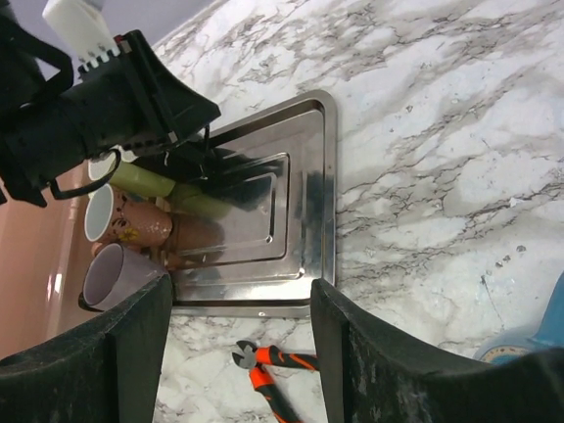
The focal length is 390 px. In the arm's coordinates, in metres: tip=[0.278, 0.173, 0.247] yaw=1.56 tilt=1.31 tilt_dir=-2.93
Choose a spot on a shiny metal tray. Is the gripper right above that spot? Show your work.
Shiny metal tray: at (275, 190)
Going straight down, the gripper lands at: (431, 335)
Error right in the image: about -0.146 m
Error up in the image: about 0.180 m
Image right, in the arm's axes = (cos(yaw), sin(yaw)) = (cos(1.56), sin(1.56)) = (0.011, 1.000)
Image up, in the arm's axes = (-sin(yaw), cos(yaw)) = (-1.000, 0.011)
Move = error right * image right + error up * image up = -0.146 * (0.011, 1.000) + 0.180 * (-1.000, 0.011) = (-0.182, -0.144) m
Target = tip + move = (0.278, 0.173) + (-0.182, -0.144) = (0.096, 0.029) m
Length of the move = sqrt((-0.182)^2 + (-0.144)^2) = 0.232 m
Lined up (within 0.02 m)? 0.232 >= 0.02, so no
